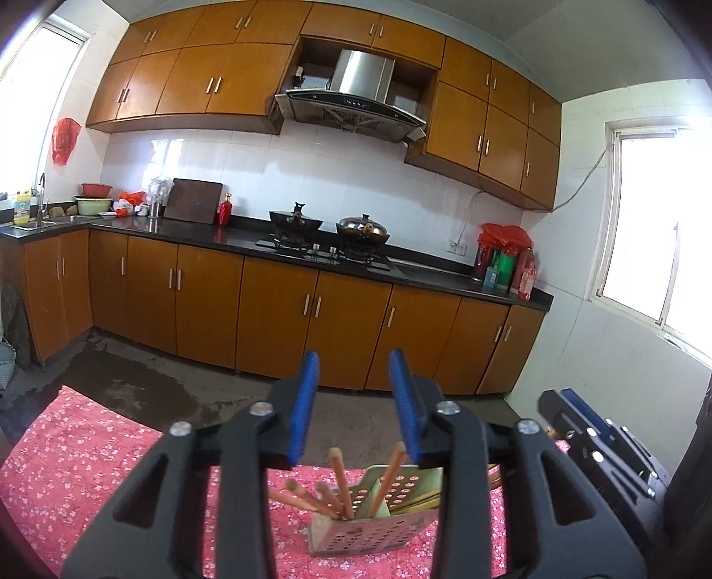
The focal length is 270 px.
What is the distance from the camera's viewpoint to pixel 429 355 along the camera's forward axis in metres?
1.52

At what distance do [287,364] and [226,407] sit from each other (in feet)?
1.36

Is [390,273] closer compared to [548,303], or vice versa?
[390,273]

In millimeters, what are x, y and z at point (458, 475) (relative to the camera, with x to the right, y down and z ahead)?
(25, 45, 52)

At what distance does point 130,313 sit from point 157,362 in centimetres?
34.1

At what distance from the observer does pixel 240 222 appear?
1.68m

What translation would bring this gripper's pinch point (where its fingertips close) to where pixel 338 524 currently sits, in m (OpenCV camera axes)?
(-0.014, 0.167, 0.041)

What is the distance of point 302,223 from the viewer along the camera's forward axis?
1389 millimetres

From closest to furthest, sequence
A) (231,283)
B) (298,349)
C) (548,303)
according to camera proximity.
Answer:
(231,283), (298,349), (548,303)

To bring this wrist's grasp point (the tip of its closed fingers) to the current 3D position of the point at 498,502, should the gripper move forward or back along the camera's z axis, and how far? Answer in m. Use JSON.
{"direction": "forward", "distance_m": 0.186}

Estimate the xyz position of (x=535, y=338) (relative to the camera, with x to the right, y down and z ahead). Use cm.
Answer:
(127.7, 33.8, 160.3)

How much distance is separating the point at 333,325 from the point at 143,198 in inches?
67.07

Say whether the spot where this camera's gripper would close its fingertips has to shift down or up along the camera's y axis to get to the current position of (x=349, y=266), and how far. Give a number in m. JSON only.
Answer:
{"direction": "up", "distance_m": 0.158}

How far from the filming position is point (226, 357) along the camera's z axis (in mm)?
1381

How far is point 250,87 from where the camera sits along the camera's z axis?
115.4 centimetres

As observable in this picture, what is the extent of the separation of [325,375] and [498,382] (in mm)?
1206

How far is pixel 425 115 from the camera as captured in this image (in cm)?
141.8

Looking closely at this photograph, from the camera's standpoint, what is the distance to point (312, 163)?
1.68 meters

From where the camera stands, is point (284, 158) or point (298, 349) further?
point (284, 158)

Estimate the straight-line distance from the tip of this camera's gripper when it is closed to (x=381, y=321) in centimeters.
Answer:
130.4

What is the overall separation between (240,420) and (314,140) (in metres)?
1.90

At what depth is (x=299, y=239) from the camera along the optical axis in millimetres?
1484

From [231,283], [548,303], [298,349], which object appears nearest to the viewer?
[231,283]

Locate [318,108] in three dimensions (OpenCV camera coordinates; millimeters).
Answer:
(-203, -1030, 1286)

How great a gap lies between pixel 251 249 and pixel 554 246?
6.428 feet

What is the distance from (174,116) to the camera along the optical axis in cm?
116.9

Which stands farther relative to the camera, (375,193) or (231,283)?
(375,193)
